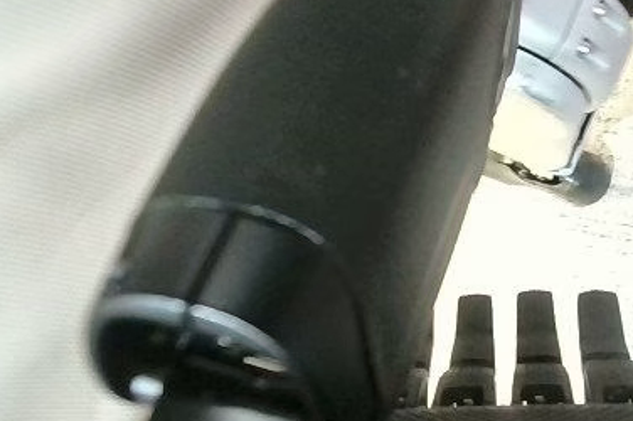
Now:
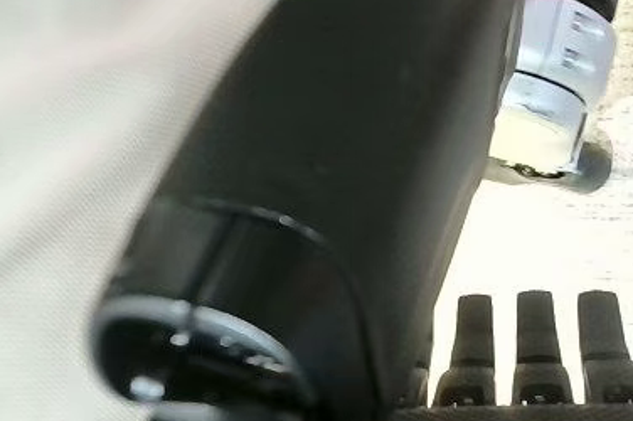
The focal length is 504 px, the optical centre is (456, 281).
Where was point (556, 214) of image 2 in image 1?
[546, 223]
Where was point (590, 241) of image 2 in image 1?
[576, 256]
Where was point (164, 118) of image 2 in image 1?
[137, 43]
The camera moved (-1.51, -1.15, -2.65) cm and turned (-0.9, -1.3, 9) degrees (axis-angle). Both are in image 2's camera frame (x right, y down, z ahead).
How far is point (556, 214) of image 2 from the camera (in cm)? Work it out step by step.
Match in image 1: (546, 223)
Lens distortion: small
Without the rotation = (546, 223) rotated by (0.9, 1.3, -9) degrees = (547, 200)
Shift in y = 200 - 214 = -14 px
Pixels from centre = 200 - 281 = -81 px
Depth = (focal length × move down - pixels from centre × move ahead) / shift = (504 × (-1.15) - (-81) × (-2.65)) / (-14) = (-579.6 - 214.65) / (-14) = -794.25 / (-14) = 56.7 cm
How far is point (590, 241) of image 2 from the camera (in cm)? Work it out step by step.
Match in image 1: (576, 256)
Lens distortion: small
Without the rotation = (576, 256) rotated by (0.9, 1.3, -9) degrees = (582, 228)
Shift in y = 228 - 241 = -13 px
Pixels from centre = 228 - 281 = -53 px
Depth = (focal length × move down - pixels from centre × move ahead) / shift = (504 × (-1.15) - (-53) × (-2.65)) / (-13) = (-579.6 - 140.45) / (-13) = -720.05 / (-13) = 55.4 cm
